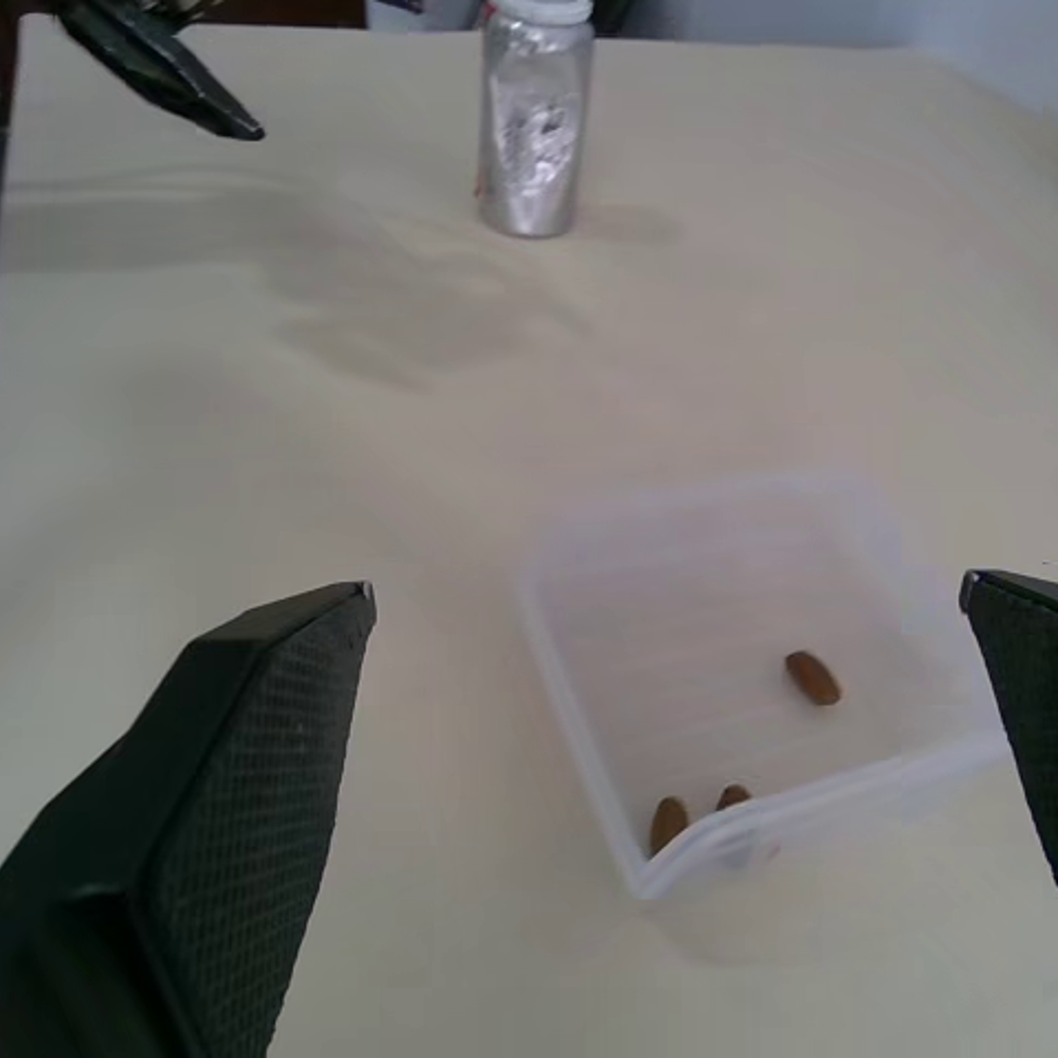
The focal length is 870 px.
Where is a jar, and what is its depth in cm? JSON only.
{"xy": [532, 122], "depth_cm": 43.4}
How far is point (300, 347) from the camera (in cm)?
37.8
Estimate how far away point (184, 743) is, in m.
0.063
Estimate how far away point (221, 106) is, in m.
0.319
